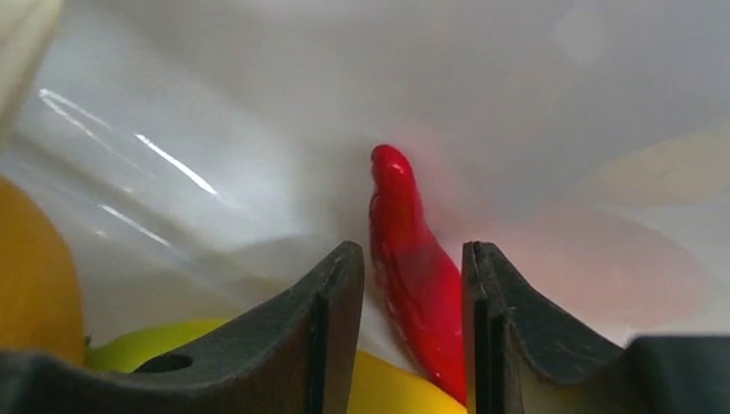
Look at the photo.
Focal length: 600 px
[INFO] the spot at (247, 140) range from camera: 15.3 centimeters
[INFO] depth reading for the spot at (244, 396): 6.5 centimeters
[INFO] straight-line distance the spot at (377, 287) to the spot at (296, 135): 4.7 centimeters
